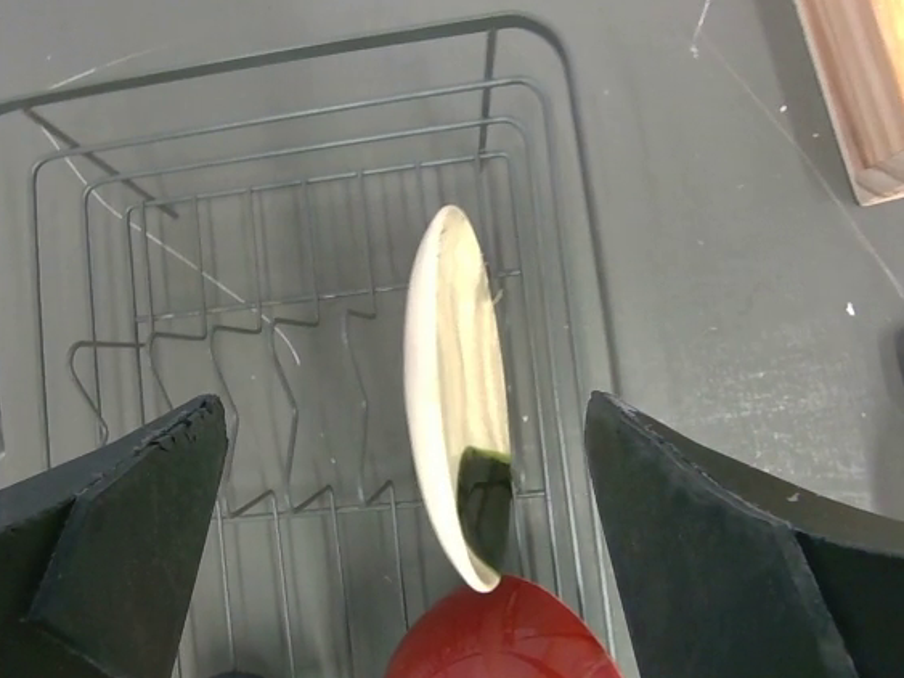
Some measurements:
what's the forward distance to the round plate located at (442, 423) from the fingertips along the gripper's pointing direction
2.2 cm.
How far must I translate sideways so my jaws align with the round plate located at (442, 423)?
1.2 cm right.
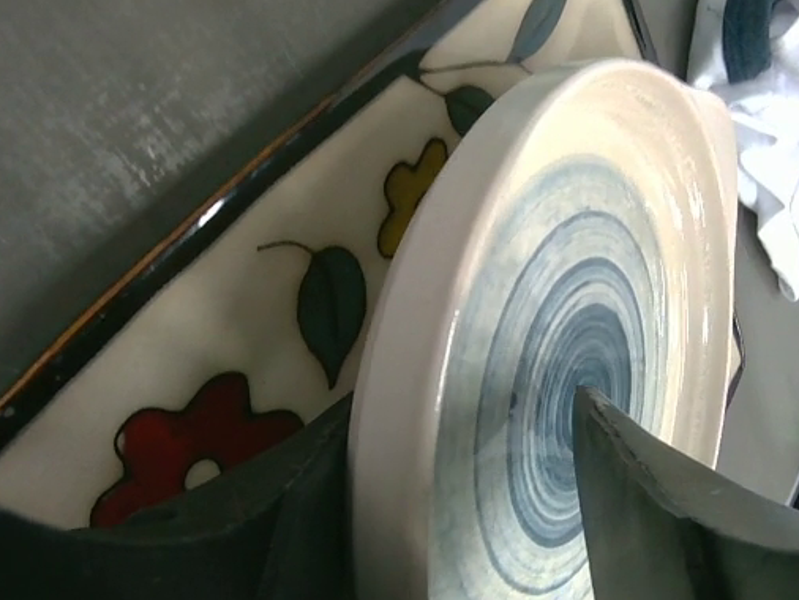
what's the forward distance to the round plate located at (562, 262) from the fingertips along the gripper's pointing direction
3.3 cm.
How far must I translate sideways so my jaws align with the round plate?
2.3 cm right.
